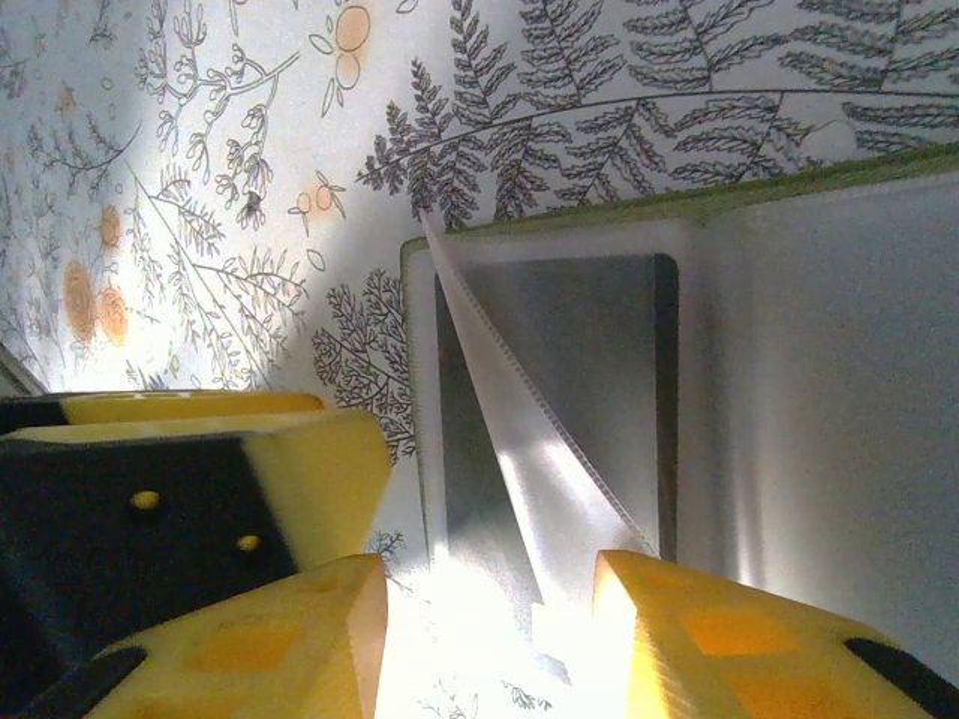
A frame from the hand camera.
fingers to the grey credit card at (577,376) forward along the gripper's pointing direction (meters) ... 0.031
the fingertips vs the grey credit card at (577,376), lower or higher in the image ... lower
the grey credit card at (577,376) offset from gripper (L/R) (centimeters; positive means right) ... 1.7
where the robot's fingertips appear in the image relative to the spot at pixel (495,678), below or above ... above
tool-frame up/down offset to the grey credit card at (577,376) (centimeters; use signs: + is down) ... -2.1
